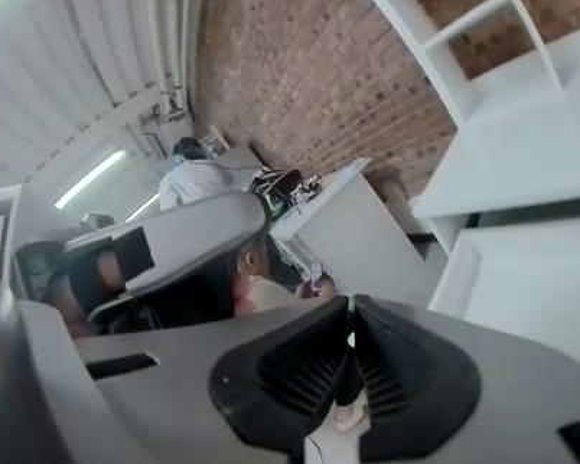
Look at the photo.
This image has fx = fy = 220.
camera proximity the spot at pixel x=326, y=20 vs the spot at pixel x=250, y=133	spot at pixel x=326, y=20
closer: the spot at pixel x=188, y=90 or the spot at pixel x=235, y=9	spot at pixel x=235, y=9
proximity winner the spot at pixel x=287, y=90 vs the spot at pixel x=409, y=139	spot at pixel x=409, y=139
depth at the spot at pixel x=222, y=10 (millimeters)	1136
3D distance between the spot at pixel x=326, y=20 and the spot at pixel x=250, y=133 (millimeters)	1561
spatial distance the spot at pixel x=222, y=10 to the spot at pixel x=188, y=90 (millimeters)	1680
